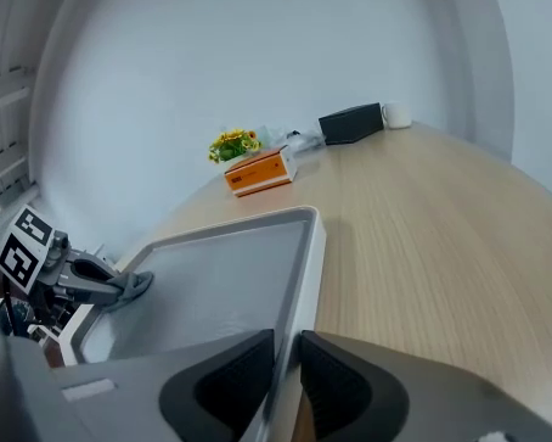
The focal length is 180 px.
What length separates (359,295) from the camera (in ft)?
0.42

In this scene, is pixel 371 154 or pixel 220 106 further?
pixel 220 106

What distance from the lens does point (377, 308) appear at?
0.369 feet

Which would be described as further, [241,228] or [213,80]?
[213,80]

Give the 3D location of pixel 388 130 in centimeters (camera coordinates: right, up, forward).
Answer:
(38.4, 32.6, 55.0)

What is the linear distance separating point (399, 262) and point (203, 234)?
250mm

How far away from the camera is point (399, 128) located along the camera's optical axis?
530 mm

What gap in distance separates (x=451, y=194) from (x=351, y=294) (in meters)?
0.19

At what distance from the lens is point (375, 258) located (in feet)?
0.50

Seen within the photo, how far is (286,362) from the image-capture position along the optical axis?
91 millimetres

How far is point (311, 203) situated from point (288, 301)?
0.19m

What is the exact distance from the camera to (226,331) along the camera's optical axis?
13.1cm

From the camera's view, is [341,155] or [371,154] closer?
[371,154]

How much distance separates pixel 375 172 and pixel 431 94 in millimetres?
674

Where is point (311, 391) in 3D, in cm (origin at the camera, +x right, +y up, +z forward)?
(1.8, -9.4, 7.6)

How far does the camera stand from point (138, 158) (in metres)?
1.11

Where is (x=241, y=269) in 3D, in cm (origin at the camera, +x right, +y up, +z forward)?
(-3.5, -4.8, 17.7)

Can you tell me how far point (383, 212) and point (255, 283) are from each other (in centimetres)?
16.9

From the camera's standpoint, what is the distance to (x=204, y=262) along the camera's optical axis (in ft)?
0.70

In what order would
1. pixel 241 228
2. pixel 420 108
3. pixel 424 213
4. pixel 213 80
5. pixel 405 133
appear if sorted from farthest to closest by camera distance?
pixel 213 80 > pixel 420 108 > pixel 405 133 > pixel 241 228 > pixel 424 213

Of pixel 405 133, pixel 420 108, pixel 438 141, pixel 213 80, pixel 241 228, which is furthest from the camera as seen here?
pixel 213 80

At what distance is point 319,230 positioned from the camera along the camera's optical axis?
0.17m

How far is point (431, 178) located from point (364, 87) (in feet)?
2.09
